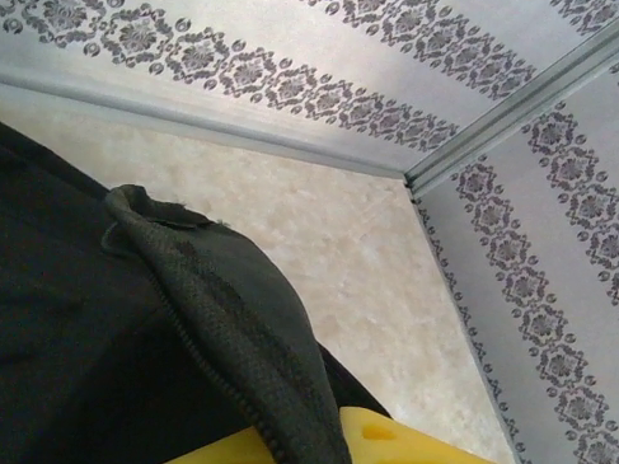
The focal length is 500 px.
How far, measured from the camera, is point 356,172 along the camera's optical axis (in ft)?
2.375

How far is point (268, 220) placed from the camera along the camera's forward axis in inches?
21.53

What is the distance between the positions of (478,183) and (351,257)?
0.972 feet

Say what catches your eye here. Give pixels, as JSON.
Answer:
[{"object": "black student bag", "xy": [46, 360]}]

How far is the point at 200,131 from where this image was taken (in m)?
0.551

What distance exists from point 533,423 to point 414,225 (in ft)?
1.093

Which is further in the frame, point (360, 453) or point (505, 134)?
point (505, 134)

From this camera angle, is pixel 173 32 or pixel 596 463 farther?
pixel 596 463

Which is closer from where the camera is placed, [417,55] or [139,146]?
[139,146]

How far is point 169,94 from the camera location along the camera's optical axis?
522 mm

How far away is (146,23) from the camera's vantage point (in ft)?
1.439

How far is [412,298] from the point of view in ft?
2.130

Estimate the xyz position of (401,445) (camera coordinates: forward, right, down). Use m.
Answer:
(0.073, 0.014, 0.032)

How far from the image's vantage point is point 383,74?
1.955 feet

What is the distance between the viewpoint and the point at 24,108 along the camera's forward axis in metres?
0.430

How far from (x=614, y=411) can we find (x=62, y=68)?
739mm

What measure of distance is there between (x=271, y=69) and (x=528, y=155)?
41.2cm

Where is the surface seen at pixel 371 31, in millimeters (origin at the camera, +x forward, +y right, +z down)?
(527, 65, -210)
